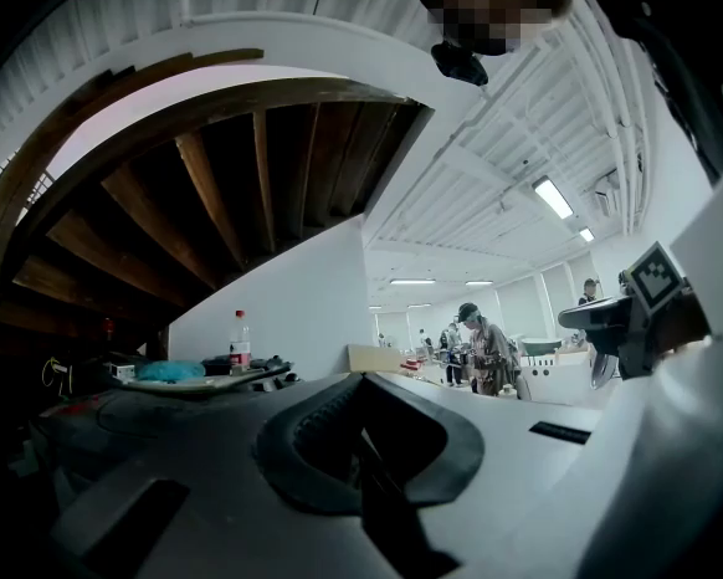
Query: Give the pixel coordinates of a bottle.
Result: (239, 342)
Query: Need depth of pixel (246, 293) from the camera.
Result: 1.36 meters
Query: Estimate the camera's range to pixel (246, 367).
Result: 0.45 meters
